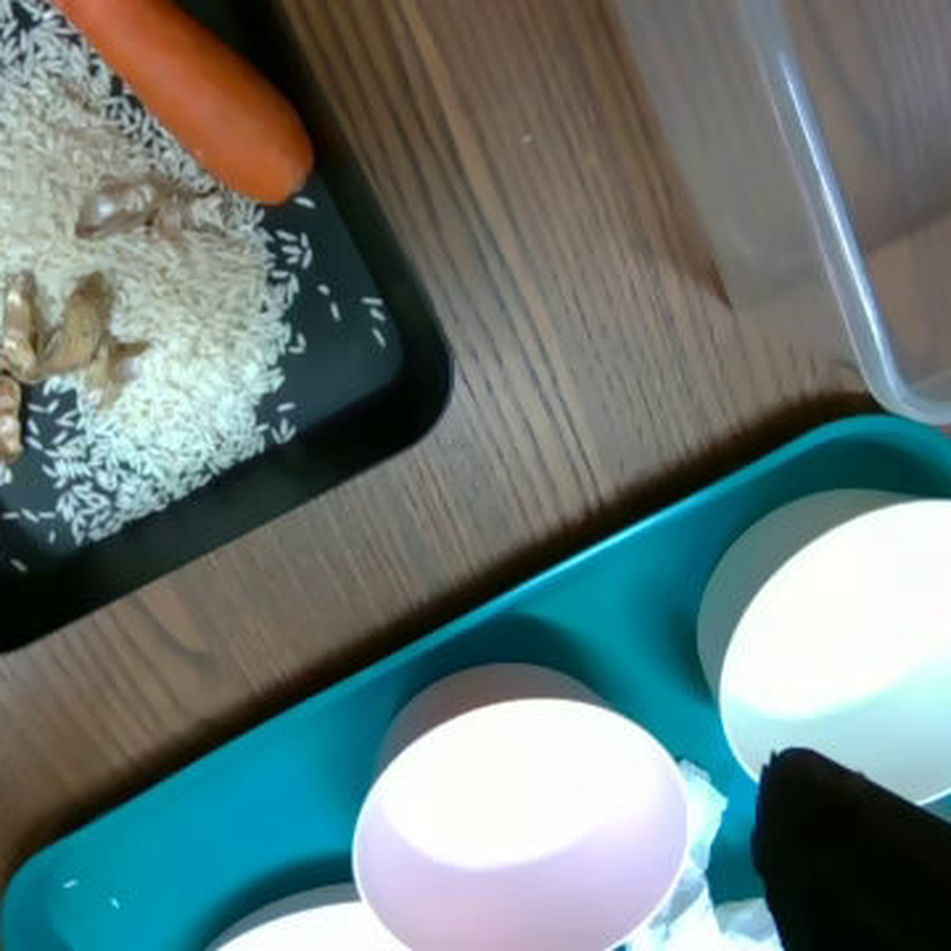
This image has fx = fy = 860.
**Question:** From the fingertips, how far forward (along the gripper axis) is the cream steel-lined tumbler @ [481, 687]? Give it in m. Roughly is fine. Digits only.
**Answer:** not in this picture

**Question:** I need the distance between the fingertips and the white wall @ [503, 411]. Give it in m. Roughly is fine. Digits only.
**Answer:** no white wall in this image

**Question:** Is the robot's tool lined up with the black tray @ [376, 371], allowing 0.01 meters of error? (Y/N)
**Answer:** N

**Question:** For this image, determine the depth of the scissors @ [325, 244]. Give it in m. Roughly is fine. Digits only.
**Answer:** no scissors visible

